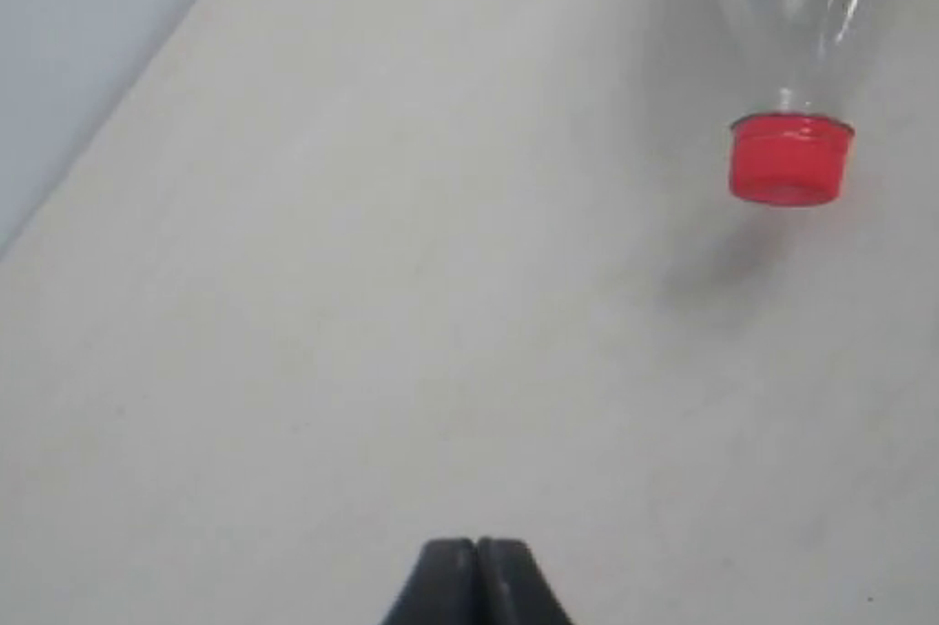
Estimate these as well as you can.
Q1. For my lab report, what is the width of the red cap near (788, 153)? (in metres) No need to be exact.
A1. That'd be about 0.03 metres.

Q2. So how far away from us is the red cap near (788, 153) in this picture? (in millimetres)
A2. About 248 millimetres from the camera.

